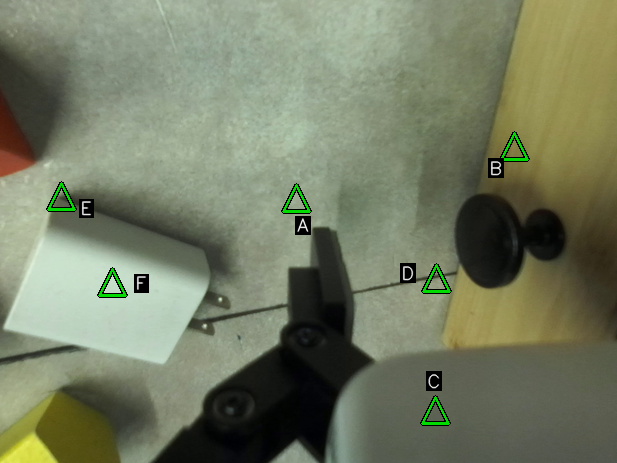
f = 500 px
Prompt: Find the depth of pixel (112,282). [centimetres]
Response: about 14.6 cm

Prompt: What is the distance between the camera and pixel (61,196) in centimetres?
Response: about 15.3 cm

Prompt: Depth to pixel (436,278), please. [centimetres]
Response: about 22.5 cm

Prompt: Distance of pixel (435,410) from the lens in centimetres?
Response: about 7.3 cm

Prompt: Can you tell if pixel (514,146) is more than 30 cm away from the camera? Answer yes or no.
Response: no

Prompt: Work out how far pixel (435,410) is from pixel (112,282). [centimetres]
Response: about 10.7 cm

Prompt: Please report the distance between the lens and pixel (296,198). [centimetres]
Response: about 18.3 cm

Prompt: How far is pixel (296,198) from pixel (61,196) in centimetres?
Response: about 8.0 cm

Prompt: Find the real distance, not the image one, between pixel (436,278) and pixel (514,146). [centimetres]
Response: about 6.9 cm

